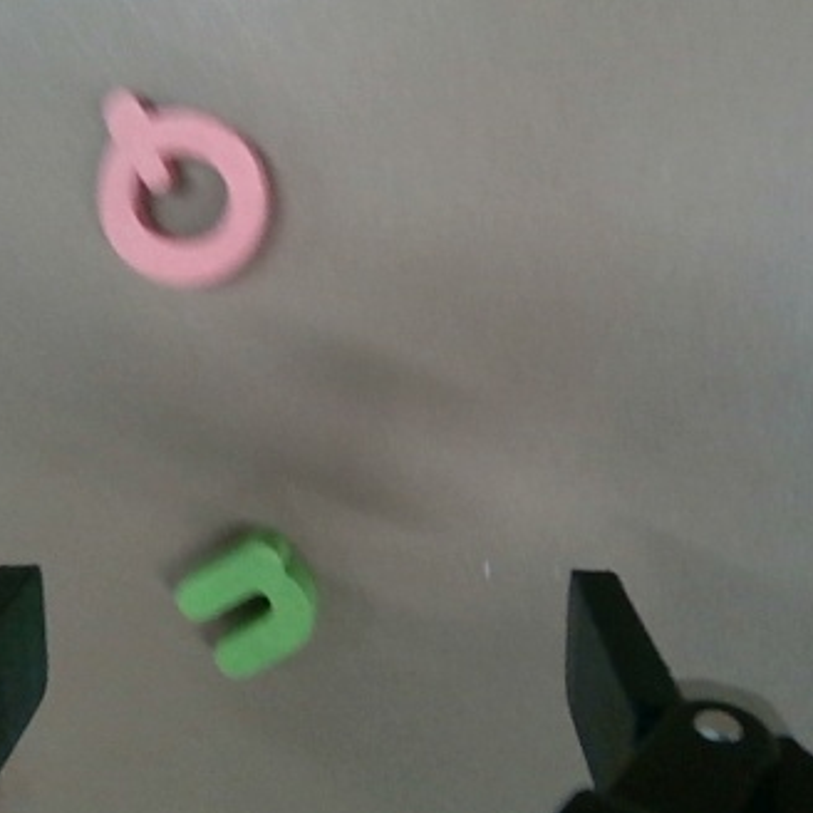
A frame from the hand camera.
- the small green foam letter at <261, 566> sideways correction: Left by 0.010 meters.
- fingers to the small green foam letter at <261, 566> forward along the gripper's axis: 0.028 meters.
